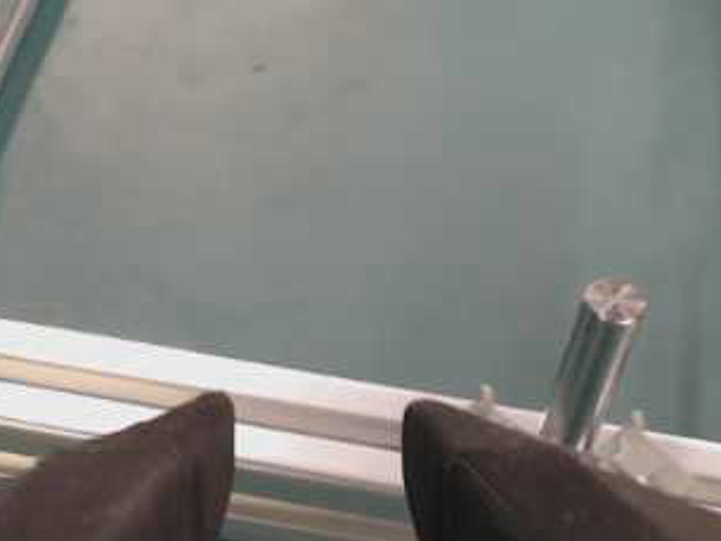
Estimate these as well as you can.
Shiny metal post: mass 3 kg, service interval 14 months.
Is it the case that the spot at pixel (107, 287) lies farther from the camera than the upright post located at (592, 360)?
=> Yep
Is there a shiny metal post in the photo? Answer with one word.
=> Yes
Give me the depth of the spot at pixel (492, 289).
=> 16.0 inches
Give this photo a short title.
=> Gripper above a pale rail
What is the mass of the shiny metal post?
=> 3 kg
Give me the range from the camera to the spot at pixel (369, 263).
=> 16.1 inches
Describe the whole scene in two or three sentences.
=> Two dark gripper fingers reach in from the bottom of the view. Behind them, a pale grooved rail crosses the picture, with a shiny metal post and some clear pieces on the right. Beyond the rail is a plain grey-green surface.
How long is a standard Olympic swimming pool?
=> 50 metres
Estimate the distance between the camera and the spot at pixel (31, 131).
=> 16.9 inches
